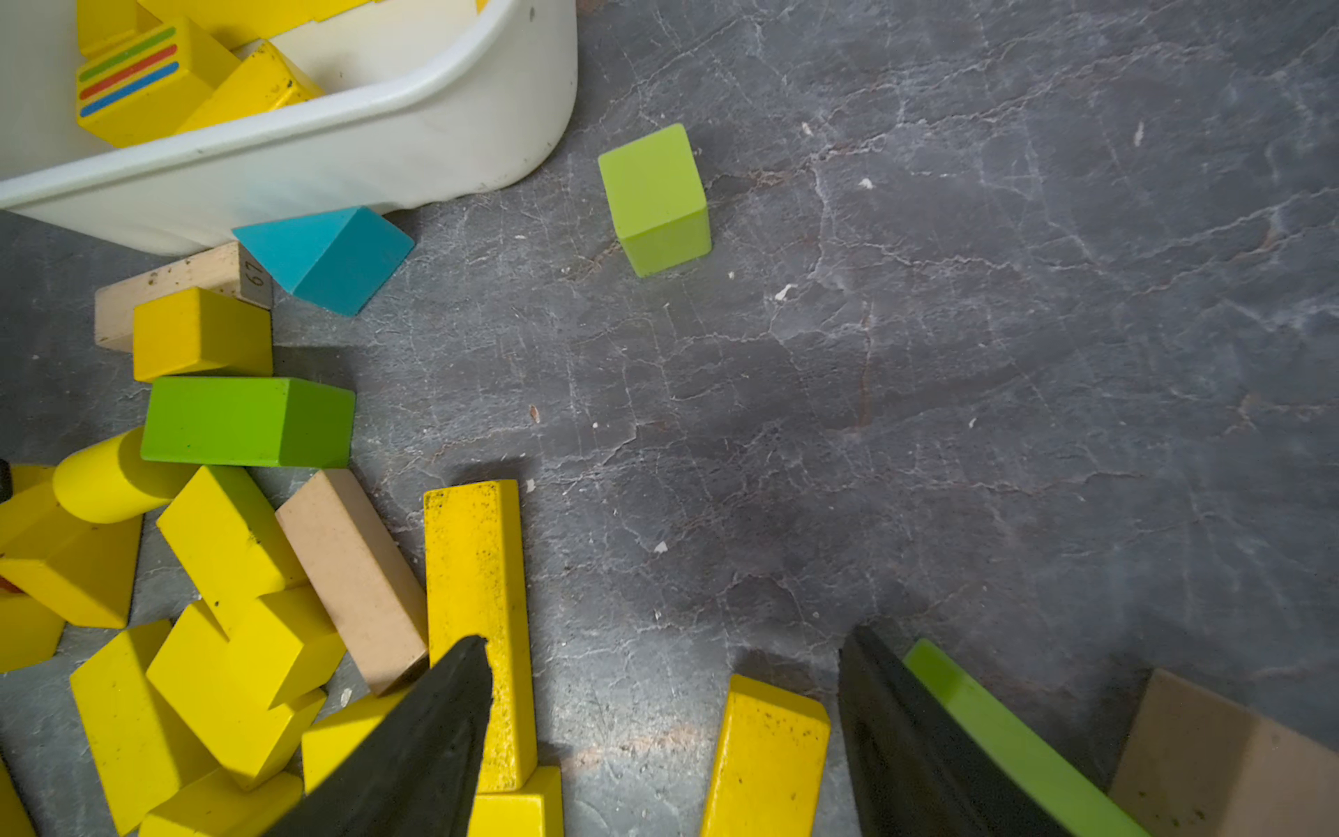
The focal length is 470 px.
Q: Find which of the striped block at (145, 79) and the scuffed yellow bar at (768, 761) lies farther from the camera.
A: striped block
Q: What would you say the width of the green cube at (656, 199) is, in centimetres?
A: 3.0
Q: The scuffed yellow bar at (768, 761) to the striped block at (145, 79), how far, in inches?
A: 13.4
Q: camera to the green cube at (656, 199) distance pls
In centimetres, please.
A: 15.0
